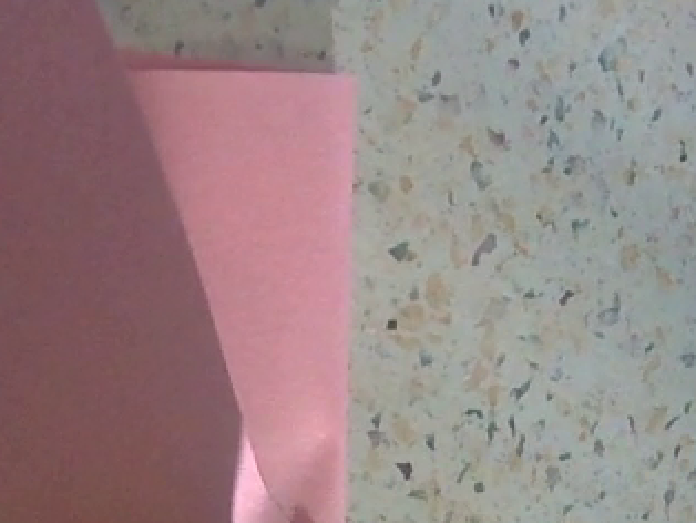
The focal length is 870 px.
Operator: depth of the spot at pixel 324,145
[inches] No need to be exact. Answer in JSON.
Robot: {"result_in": 4}
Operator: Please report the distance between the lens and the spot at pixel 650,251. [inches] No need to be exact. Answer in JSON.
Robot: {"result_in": 5}
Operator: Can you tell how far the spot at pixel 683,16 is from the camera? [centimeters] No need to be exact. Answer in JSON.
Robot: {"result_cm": 14}
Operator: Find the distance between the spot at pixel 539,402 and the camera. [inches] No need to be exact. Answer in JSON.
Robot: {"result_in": 5}
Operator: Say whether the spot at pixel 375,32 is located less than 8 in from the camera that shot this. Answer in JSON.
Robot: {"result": true}
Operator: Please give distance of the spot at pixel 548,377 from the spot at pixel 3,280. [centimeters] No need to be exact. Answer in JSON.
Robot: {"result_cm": 8}
